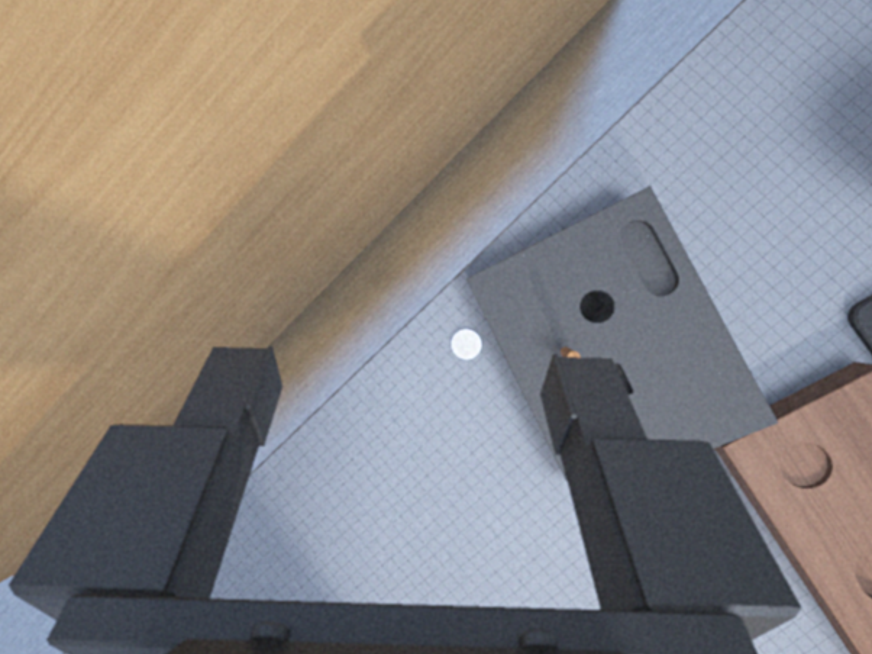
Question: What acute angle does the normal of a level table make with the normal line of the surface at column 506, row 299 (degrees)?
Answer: 0°

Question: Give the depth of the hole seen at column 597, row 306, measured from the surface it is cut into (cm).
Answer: 3.2 cm

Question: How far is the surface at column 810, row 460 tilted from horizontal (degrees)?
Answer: 0°

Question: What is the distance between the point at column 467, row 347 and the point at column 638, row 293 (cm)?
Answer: 11.5 cm

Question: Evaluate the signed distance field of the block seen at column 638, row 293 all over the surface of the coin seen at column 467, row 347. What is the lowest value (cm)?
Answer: 1.1 cm

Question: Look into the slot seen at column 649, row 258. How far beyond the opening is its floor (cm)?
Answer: 0.7 cm

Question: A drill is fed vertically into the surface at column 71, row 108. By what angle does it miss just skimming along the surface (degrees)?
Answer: 0°

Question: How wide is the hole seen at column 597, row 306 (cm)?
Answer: 2.1 cm

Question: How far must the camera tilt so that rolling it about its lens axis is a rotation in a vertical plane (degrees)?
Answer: 82°

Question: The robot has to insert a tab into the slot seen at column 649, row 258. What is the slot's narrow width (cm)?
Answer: 2.0 cm

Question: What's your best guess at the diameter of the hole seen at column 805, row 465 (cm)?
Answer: 2.8 cm

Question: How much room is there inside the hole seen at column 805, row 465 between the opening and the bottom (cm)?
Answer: 0.4 cm

